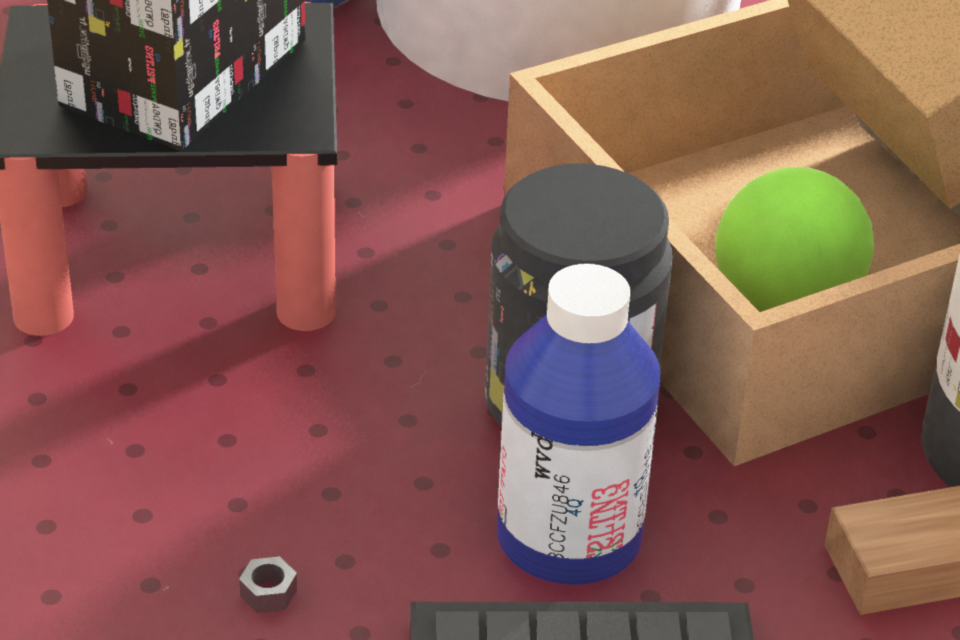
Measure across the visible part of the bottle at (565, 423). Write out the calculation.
Actual size ~ 5.8 cm
Endpoints: (502, 419), (654, 429)
Size in the image = sqrt((654 - 502)**2 + (429 - 419)**2) = 152 px
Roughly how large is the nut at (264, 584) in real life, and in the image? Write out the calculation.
Actual size ~ 2.2 cm
Endpoints: (240, 586), (296, 583)
Size in the image = sqrt((296 - 240)**2 + (586 - 583)**2) = 56 px
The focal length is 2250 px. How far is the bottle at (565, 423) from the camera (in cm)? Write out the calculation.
Distance = focal length * actual size / size in the image = 2250 * 5.8 / 152 = 85.9 cm
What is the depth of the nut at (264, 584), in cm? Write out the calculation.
Distance = focal length * actual size / size in the image = 2250 * 2.2 / 56 = 88.4 cm
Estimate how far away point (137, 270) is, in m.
1.027
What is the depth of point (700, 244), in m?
1.050
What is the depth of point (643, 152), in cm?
108.7
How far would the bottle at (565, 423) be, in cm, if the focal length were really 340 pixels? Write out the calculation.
Distance = focal length * actual size / size in the image = 340 * 5.8 / 152 = 13.0 cm
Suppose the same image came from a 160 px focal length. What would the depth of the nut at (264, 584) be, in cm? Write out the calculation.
Distance = focal length * actual size / size in the image = 160 * 2.2 / 56 = 6.3 cm
